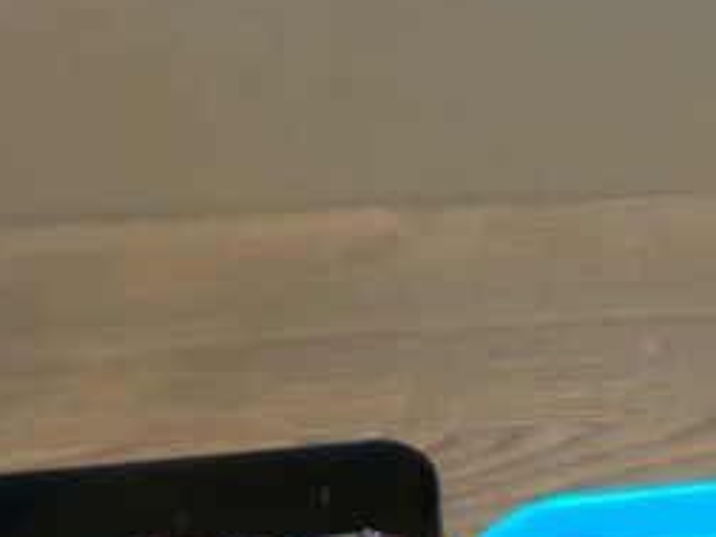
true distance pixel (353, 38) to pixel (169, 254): 17.8 cm
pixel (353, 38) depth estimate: 59.5 cm
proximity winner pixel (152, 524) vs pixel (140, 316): Pixel (152, 524)
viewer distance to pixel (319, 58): 60.3 cm
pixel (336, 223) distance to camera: 61.7 cm
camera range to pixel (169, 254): 60.3 cm
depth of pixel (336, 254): 57.7 cm
